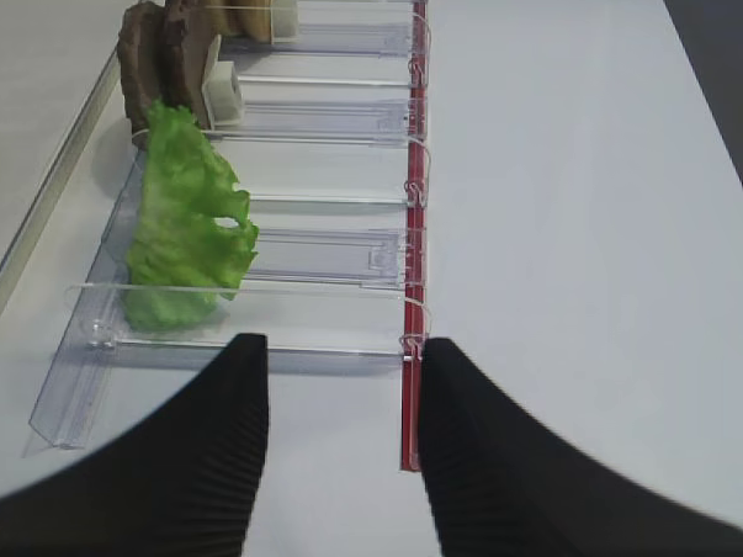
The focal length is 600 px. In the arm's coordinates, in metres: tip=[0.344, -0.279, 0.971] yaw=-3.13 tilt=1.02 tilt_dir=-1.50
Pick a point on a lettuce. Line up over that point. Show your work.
Lettuce: at (180, 248)
Going straight down, the gripper lands at: (385, 538)
Gap right in the picture ≈ -0.097 m
Gap up in the picture ≈ 0.125 m
Picture right, in the arm's axes = (cos(yaw), sin(yaw)) = (cos(-3.13), sin(-3.13)) = (-1.000, -0.012)
Picture up, in the arm's axes = (-sin(yaw), cos(yaw)) = (0.012, -1.000)
Move = gap right · picture right + gap up · picture up = -0.097 · (-1.000, -0.012) + 0.125 · (0.012, -1.000) = (0.099, -0.124) m
Target = tip + move = (0.344, -0.279) + (0.099, -0.124) = (0.443, -0.403) m
Distance to move = √(0.099² + (-0.124)²) = 0.159 m
Lined up to begin with (within 0.02 m)? 0.159 ≥ 0.02, so no
